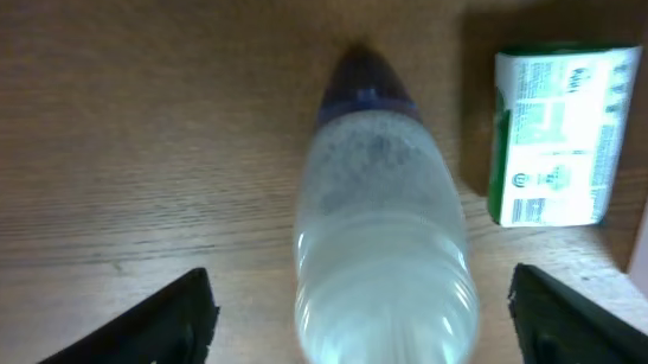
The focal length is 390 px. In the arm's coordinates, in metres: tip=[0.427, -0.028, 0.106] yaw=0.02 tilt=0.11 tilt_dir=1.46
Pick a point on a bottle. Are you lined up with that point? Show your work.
Bottle: pixel (384, 222)
Going straight down, the gripper lands at: (363, 287)
Gap right in the image ≈ 0.005 m
Gap up in the image ≈ 0.018 m
Image right, in the arm's axes = (cos(yaw), sin(yaw)) = (cos(0.02), sin(0.02)) = (1.000, 0.020)
Image up, in the arm's axes = (-sin(yaw), cos(yaw)) = (-0.020, 1.000)
Move = gap right · image right + gap up · image up = 0.005 · (1.000, 0.020) + 0.018 · (-0.020, 1.000) = (0.005, 0.018) m
Target = tip + move = (0.427, -0.028) + (0.005, 0.018) = (0.432, -0.010) m
Length of the move = √(0.005² + 0.018²) = 0.019 m
Lined up (within 0.02 m)? 0.019 < 0.02, so yes
